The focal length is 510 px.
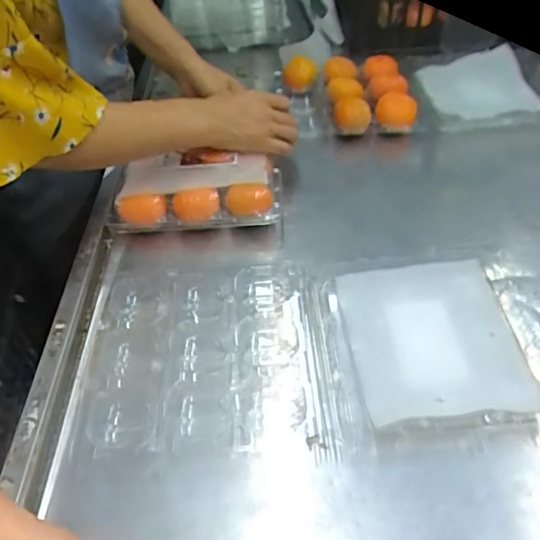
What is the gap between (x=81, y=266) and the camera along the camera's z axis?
0.56 m

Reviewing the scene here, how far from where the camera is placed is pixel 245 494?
1.345 ft

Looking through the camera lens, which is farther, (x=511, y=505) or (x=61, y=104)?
(x=61, y=104)

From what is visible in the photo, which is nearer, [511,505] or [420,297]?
[511,505]

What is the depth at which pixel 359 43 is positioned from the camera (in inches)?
34.06

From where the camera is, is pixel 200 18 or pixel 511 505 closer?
pixel 511 505

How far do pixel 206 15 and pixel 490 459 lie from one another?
908 mm

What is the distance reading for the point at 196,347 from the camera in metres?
0.50

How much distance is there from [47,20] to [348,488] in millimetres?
531

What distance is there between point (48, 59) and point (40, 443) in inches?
13.87

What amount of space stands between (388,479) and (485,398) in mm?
109

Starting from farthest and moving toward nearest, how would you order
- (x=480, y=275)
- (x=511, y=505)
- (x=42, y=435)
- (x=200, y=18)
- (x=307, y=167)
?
(x=200, y=18), (x=307, y=167), (x=480, y=275), (x=42, y=435), (x=511, y=505)

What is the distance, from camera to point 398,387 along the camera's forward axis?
0.45m

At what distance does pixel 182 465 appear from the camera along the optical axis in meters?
0.43

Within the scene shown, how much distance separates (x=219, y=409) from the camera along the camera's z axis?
0.46 metres

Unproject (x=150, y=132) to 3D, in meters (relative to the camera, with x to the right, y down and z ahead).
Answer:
(-0.137, -0.158, 0.585)

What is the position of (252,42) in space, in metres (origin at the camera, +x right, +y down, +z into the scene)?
(-0.035, -0.455, 1.022)

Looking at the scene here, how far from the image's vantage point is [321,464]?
1.376 ft

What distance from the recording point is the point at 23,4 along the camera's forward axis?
0.50 metres

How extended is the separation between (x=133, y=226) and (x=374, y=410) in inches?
13.62

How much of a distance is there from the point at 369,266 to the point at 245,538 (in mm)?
293

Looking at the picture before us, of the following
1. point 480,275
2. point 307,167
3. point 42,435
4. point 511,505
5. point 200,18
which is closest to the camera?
point 511,505

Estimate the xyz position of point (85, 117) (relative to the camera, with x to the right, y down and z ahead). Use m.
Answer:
(-0.183, -0.152, 0.506)
